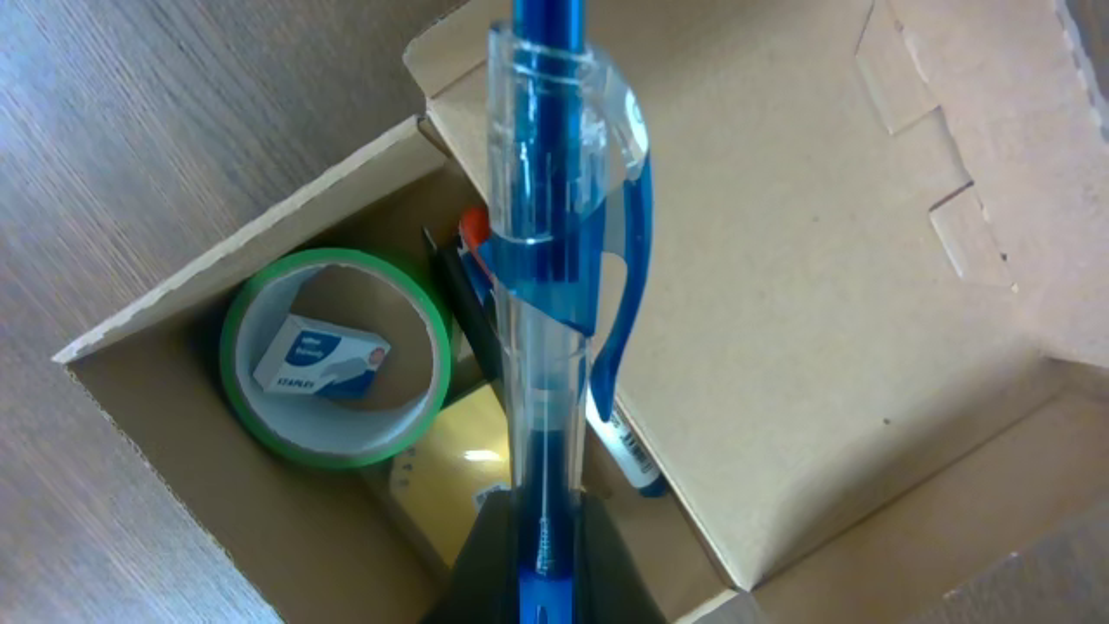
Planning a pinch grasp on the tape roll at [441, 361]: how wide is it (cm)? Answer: 8.9 cm
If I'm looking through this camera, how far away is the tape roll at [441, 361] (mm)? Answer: 222 mm
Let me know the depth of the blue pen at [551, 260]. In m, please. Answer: 0.071 m
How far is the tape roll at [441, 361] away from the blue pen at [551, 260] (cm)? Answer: 15.9 cm
